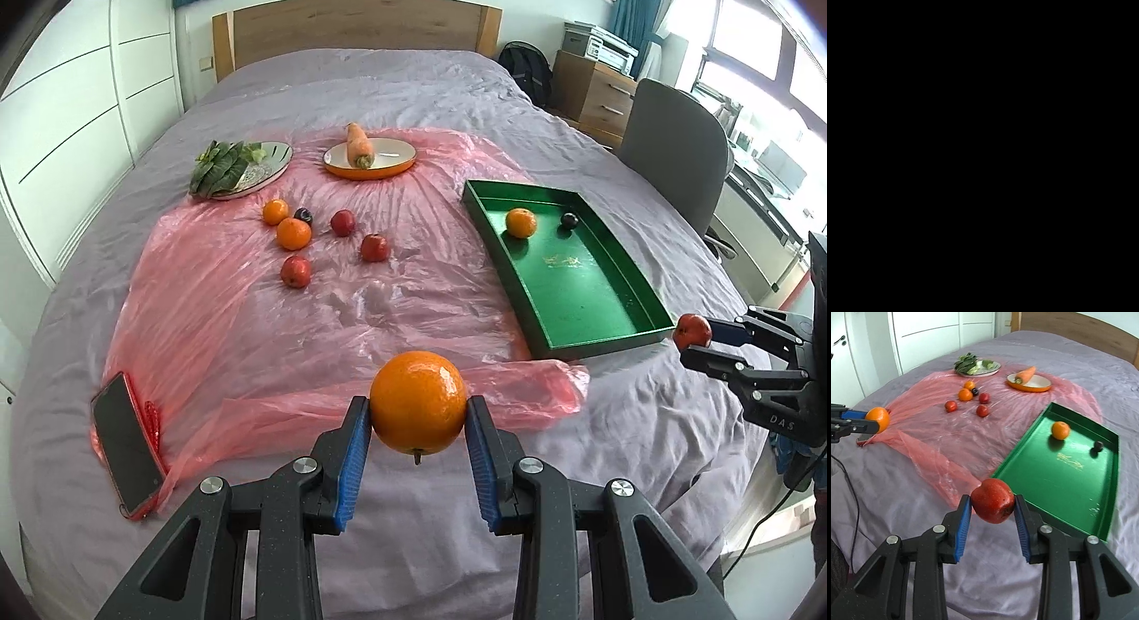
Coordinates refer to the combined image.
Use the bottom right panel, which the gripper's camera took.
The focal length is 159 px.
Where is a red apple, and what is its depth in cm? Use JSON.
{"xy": [993, 504], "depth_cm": 10.5}
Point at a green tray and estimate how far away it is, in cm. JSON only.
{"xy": [1110, 512], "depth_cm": 21.0}
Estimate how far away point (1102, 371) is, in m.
0.800
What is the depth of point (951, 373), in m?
0.605
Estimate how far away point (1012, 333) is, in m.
1.237
